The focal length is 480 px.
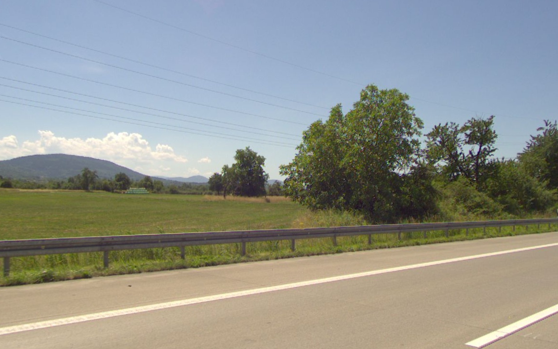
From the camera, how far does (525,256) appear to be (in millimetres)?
13913

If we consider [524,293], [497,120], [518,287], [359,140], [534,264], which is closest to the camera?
[524,293]

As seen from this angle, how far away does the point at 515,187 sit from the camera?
5244cm

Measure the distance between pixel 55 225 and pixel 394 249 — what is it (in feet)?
85.5

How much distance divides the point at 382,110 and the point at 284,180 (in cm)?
962

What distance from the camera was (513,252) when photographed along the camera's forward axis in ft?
49.4

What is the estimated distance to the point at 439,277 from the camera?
964cm

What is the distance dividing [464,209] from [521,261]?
30187 mm

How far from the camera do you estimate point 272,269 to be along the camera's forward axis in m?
10.5

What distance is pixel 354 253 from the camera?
1409 cm

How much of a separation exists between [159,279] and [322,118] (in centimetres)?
3450

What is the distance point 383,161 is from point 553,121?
142ft

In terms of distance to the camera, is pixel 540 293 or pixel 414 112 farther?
pixel 414 112

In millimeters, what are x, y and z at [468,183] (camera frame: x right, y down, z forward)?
(20528, 1055, 53801)

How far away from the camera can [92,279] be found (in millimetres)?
8730

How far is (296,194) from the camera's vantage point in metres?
39.3

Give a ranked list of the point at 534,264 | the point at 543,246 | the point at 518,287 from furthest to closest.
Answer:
1. the point at 543,246
2. the point at 534,264
3. the point at 518,287

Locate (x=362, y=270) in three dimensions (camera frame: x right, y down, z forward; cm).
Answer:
(181, 203, 1049)

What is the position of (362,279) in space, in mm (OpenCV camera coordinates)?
(1607, 1963, 9305)

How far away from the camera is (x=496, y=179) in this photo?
173 ft

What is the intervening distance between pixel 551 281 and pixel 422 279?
239 centimetres

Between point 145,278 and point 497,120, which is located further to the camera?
point 497,120
